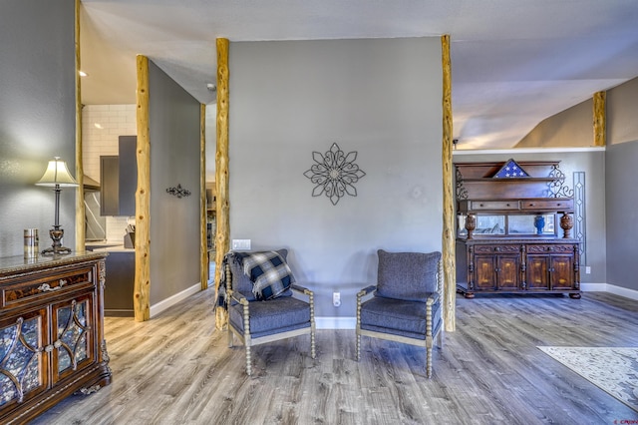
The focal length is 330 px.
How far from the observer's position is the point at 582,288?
5.49 metres

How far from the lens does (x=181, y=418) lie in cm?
214

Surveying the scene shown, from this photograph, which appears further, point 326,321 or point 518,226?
point 518,226

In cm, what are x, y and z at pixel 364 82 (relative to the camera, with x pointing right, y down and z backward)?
(53, -152, -383)

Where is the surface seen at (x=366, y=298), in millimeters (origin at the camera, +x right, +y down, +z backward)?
(550, 1001, -3793)

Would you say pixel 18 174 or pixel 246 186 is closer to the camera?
pixel 18 174

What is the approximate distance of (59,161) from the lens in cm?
258

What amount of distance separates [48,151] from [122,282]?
6.80ft

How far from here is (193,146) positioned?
5.55 m

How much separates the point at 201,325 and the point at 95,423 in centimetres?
184

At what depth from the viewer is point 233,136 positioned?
3859 millimetres

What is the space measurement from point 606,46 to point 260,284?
5033mm

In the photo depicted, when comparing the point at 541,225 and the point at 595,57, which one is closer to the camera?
the point at 595,57

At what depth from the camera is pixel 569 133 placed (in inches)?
256

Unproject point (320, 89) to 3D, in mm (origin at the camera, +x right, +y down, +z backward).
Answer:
(18, -1448, -3844)

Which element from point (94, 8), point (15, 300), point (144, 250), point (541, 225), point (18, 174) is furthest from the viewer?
point (541, 225)

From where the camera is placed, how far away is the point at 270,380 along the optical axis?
2631mm

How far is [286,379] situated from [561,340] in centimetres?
285

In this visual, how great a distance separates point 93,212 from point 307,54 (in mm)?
4310

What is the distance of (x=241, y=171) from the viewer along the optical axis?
3854mm

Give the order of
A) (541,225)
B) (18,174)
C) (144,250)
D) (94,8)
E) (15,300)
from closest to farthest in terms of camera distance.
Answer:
1. (15,300)
2. (18,174)
3. (94,8)
4. (144,250)
5. (541,225)

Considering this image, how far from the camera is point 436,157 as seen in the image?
3779mm

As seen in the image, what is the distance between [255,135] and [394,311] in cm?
248
